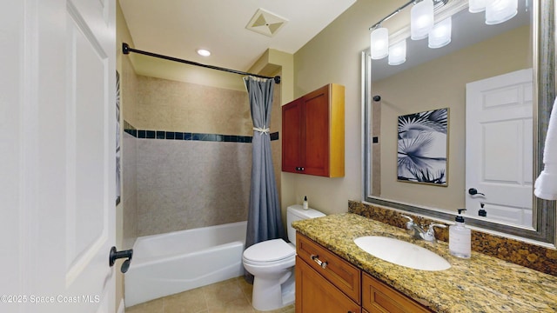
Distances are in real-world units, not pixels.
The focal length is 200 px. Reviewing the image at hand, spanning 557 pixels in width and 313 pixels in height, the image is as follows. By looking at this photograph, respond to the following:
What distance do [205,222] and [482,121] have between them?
275cm

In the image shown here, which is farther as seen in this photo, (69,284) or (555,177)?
(555,177)

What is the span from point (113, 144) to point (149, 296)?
163 cm

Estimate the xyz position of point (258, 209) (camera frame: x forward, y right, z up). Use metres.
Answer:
(2.05, -0.20, -0.53)

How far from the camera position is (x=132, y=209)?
208cm

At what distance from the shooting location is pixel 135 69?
224 cm

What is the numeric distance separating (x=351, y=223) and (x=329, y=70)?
128 cm

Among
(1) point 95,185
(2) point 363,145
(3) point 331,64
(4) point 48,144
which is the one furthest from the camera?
(3) point 331,64

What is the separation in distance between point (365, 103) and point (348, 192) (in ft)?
2.25

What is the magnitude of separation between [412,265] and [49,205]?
1.29m

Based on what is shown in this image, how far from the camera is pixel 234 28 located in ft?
5.88

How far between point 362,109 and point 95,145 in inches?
58.4

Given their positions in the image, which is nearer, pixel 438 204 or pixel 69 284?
pixel 69 284

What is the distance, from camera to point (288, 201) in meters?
2.27

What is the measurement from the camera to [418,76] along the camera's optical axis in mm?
1198

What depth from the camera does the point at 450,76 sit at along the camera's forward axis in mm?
1050

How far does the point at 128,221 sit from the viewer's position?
1862mm

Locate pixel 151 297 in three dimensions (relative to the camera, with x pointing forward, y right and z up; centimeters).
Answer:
(174, -109, -122)

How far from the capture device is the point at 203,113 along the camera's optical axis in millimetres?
2639

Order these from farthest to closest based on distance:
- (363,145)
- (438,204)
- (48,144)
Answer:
(363,145) → (438,204) → (48,144)

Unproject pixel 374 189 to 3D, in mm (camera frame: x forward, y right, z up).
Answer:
(1415, 672, -228)

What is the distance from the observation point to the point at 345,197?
1633 mm

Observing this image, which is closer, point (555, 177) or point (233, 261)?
point (555, 177)
